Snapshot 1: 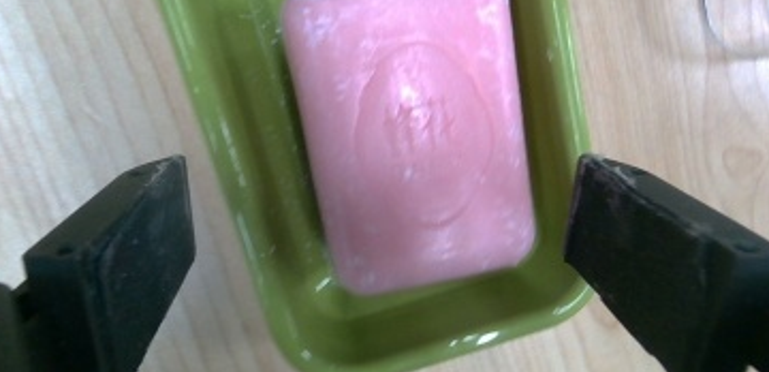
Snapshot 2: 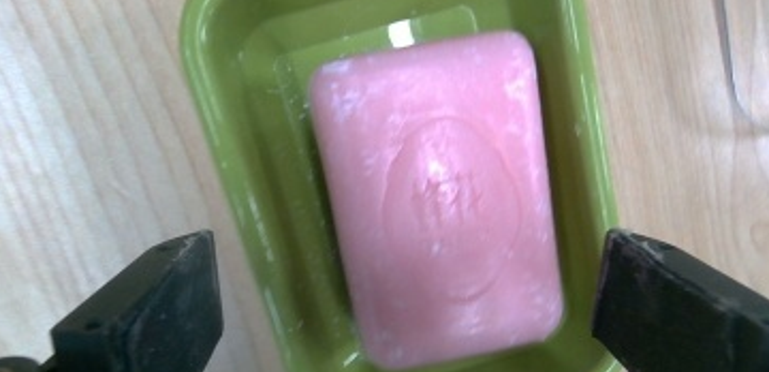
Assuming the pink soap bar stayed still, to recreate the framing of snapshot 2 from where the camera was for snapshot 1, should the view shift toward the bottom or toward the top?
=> toward the top
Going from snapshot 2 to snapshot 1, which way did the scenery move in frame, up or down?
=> up
